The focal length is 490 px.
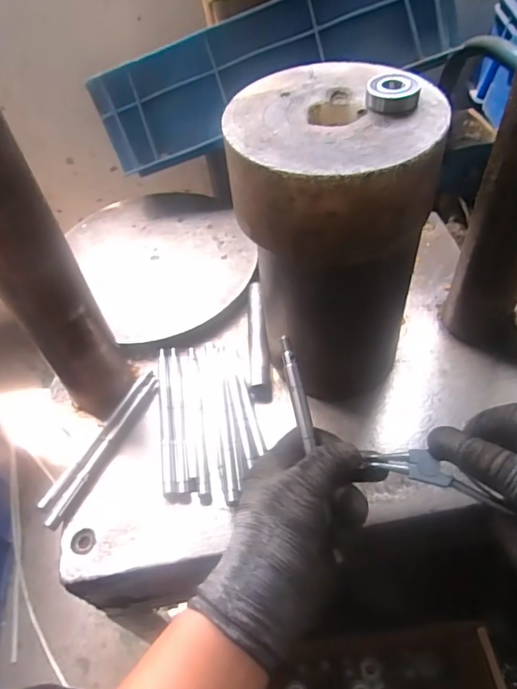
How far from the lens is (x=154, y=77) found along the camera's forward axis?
22.16 inches

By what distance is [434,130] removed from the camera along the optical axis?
0.296m

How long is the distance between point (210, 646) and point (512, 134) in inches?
15.34

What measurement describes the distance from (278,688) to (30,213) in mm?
658

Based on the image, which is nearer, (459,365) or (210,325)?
(459,365)

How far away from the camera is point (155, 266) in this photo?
0.588m

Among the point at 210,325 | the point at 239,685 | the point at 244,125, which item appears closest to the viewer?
the point at 239,685

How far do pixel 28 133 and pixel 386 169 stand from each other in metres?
0.771

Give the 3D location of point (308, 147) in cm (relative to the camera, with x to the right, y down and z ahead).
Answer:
(3.0, -12.0, 29.8)

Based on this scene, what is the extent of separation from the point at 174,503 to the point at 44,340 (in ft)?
0.584

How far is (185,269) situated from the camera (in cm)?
58.4

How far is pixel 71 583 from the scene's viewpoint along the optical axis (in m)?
0.396

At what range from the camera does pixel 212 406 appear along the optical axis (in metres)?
0.474

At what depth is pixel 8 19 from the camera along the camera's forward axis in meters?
0.702

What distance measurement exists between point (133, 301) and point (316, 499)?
343mm

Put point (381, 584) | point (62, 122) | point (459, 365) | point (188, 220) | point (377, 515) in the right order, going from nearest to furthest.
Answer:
point (377, 515) → point (459, 365) → point (188, 220) → point (381, 584) → point (62, 122)

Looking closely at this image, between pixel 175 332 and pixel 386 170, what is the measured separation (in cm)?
31.4

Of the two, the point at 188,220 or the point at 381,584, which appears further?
the point at 381,584

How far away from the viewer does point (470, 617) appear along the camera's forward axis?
67.9 cm

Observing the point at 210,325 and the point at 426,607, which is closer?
the point at 210,325

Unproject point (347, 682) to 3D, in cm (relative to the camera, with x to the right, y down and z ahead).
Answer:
(12.1, 45.7, 66.5)

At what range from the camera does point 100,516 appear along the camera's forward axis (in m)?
0.429

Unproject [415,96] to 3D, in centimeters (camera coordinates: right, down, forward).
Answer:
(10.0, -15.8, 31.3)
